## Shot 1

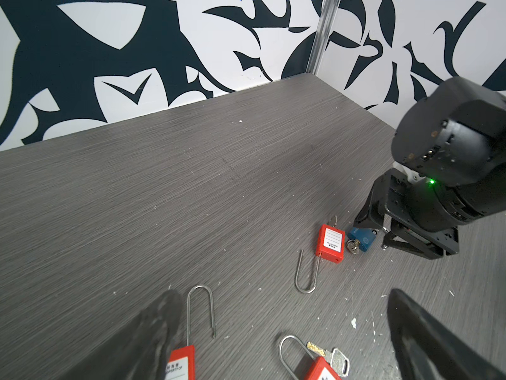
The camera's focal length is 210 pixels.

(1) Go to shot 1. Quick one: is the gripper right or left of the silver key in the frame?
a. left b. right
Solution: a
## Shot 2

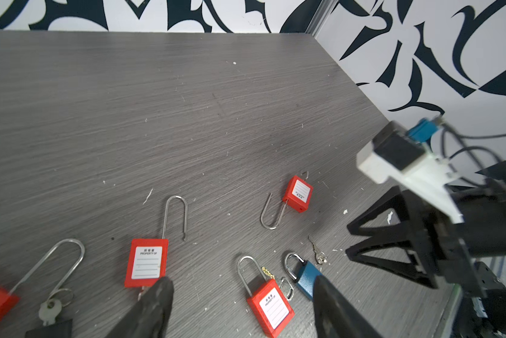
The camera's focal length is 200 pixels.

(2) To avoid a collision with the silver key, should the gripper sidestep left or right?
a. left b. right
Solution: b
